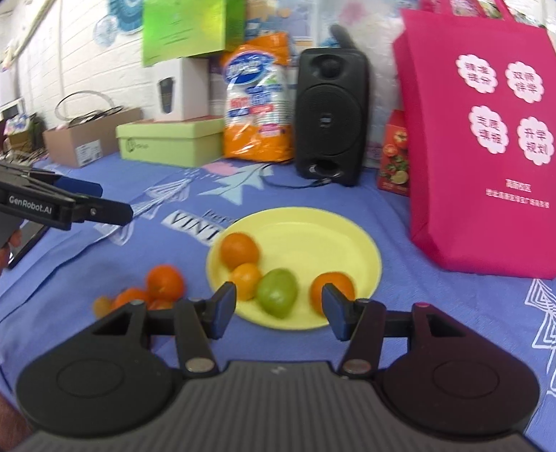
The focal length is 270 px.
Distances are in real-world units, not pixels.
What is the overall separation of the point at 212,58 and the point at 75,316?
1.968 ft

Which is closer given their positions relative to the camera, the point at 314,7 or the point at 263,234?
the point at 263,234

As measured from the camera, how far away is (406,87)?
337mm

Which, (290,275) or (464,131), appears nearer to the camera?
(290,275)

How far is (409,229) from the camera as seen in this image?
1.102 feet

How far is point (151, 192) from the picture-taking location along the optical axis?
1.436ft

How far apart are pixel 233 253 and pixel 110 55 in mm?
912

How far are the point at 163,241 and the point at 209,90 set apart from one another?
44.0 centimetres

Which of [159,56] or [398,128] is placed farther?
[159,56]

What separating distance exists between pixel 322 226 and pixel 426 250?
137mm

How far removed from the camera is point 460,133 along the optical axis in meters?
0.267

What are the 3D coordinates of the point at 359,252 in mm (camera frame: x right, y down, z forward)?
(96, 31, 303)

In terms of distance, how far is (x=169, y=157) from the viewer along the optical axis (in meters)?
0.535

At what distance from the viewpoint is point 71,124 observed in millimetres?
689

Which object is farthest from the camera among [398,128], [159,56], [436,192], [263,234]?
[159,56]

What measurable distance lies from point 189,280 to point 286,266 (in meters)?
0.108

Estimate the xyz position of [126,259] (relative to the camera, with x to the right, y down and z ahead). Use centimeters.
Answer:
(-19.0, 4.2, 29.7)

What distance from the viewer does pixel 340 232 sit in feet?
1.092

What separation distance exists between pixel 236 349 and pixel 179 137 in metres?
0.435

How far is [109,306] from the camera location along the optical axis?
0.709 ft

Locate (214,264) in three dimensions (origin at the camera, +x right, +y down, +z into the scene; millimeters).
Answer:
(-68, 41, 281)

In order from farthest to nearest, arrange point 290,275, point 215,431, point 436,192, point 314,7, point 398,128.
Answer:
point 314,7, point 398,128, point 436,192, point 290,275, point 215,431

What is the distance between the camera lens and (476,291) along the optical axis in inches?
9.41
